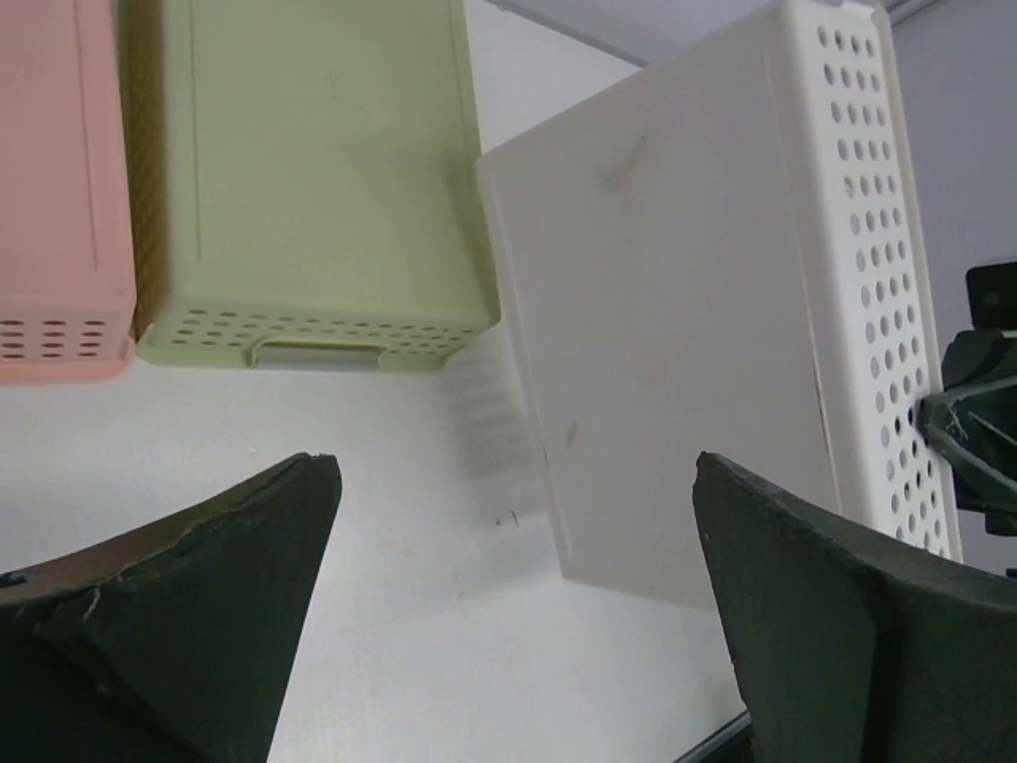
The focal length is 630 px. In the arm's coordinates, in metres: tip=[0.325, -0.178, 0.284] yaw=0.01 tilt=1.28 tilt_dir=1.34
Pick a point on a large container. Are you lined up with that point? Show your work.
Large container: at (65, 213)
Going straight down, the gripper lands at: (216, 533)
Offset right in the picture ≈ -0.101 m
Offset up in the picture ≈ 0.119 m
Picture right, in the arm's axes = (cos(yaw), sin(yaw)) = (cos(0.01), sin(0.01)) = (1.000, 0.010)
Picture up, in the arm's axes = (-sin(yaw), cos(yaw)) = (-0.010, 1.000)
Move = offset right × picture right + offset up × picture up = -0.101 × (1.000, 0.010) + 0.119 × (-0.010, 1.000) = (-0.102, 0.118) m
New position = tip + move = (0.325, -0.178) + (-0.102, 0.118) = (0.223, -0.060) m
Length of the move = √((-0.102)² + 0.118²) = 0.156 m
Lined up (within 0.02 m)? 0.156 ≥ 0.02, so no
